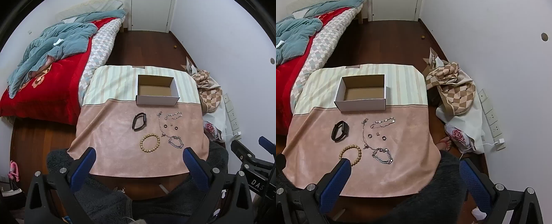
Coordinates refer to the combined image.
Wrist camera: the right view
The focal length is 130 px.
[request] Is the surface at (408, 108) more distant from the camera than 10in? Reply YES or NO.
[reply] YES
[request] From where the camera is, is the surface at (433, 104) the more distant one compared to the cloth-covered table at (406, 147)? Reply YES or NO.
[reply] YES
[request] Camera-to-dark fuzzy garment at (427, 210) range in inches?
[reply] 10.6
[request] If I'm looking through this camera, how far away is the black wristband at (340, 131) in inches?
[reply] 15.8
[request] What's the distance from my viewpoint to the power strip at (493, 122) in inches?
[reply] 30.3
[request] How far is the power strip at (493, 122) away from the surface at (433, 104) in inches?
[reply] 19.3
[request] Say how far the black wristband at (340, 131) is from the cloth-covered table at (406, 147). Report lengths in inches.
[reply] 9.6
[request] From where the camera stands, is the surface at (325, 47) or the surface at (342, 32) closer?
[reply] surface at (325, 47)
